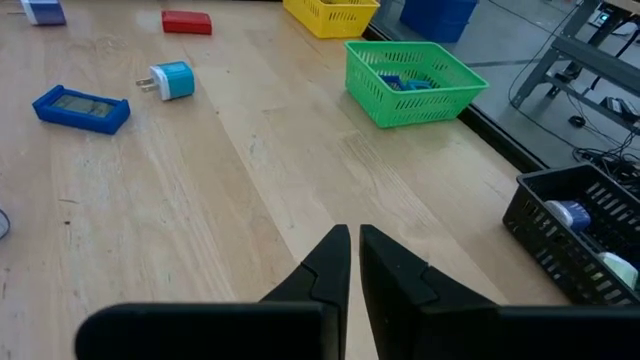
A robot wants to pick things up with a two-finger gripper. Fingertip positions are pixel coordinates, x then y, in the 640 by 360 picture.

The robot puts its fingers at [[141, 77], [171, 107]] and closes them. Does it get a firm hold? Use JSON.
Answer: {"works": true}

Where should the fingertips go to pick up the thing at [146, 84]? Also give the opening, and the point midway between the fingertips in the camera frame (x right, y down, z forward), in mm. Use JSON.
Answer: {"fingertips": [[127, 91], [202, 88]], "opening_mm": 70, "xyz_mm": [-159, -95, 332]}

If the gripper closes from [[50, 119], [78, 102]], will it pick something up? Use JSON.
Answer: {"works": false, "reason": "too_narrow"}

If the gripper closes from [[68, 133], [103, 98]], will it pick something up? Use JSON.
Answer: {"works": true}

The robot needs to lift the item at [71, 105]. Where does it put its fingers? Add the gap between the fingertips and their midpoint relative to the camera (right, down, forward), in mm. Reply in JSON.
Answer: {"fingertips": [[28, 115], [139, 115]], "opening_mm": 84, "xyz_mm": [-210, -60, 288]}

